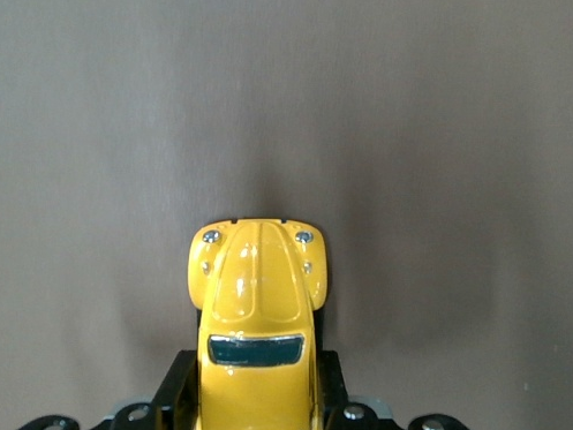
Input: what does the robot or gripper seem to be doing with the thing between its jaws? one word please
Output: grasping
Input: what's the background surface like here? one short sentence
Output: it's a plain, smooth grey surface with some soft shadows and reflections.
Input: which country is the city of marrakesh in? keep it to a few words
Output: morocco
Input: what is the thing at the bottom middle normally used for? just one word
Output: playing
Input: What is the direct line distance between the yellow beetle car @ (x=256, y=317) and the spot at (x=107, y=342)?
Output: 6.8 centimetres
